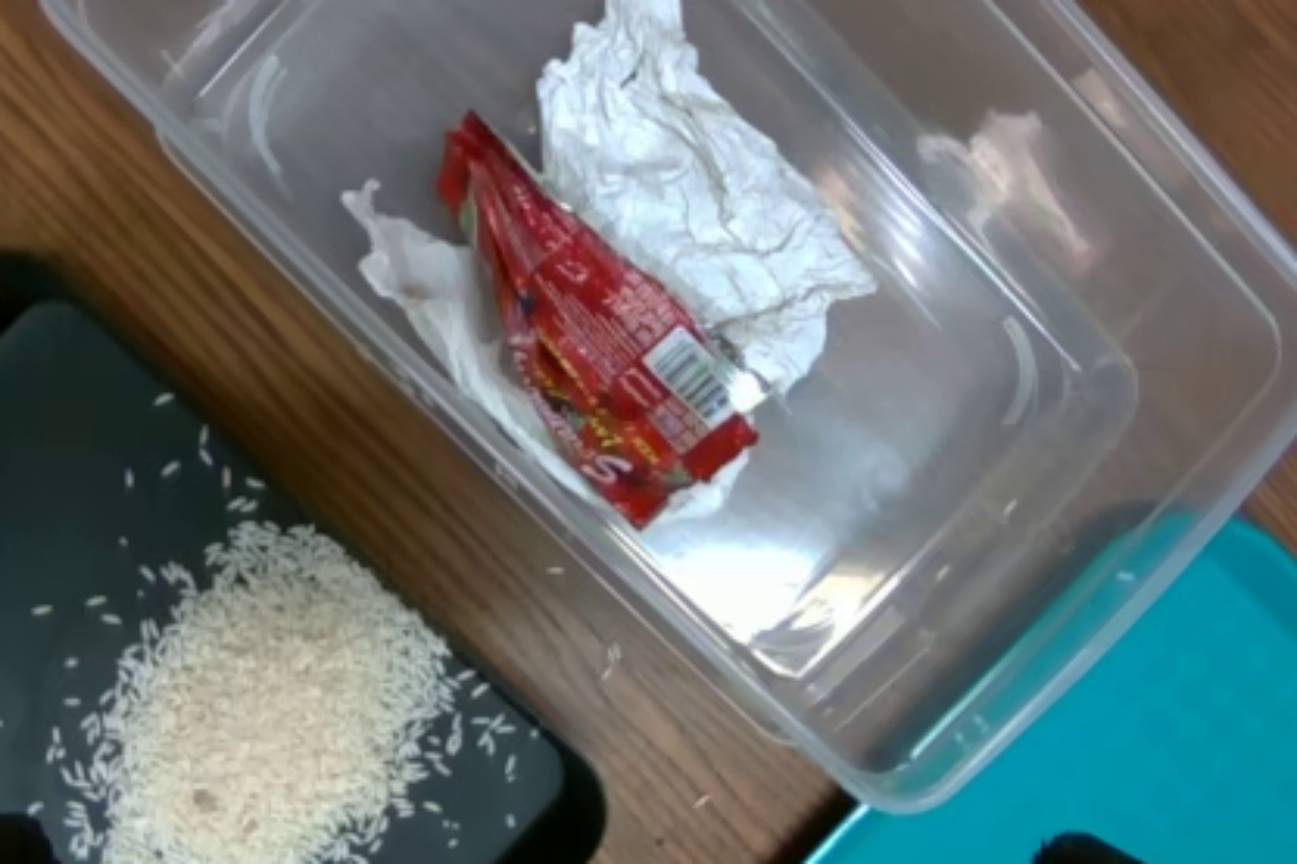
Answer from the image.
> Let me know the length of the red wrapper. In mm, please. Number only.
130
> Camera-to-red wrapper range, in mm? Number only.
315
